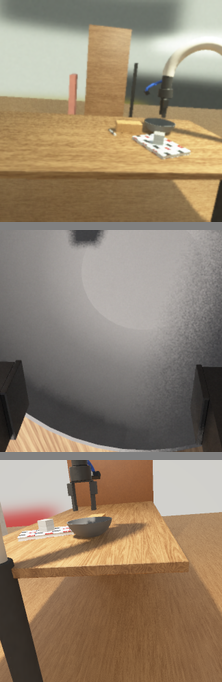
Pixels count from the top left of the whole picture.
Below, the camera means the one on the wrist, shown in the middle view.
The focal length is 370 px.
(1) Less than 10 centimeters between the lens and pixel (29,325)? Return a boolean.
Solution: false
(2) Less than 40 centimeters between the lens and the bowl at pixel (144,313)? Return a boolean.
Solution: true
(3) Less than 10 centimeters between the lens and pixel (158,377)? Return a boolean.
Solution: false
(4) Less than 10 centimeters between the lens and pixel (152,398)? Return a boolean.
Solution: false
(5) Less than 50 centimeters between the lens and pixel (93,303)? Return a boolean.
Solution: true
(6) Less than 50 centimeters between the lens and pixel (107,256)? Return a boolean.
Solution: true
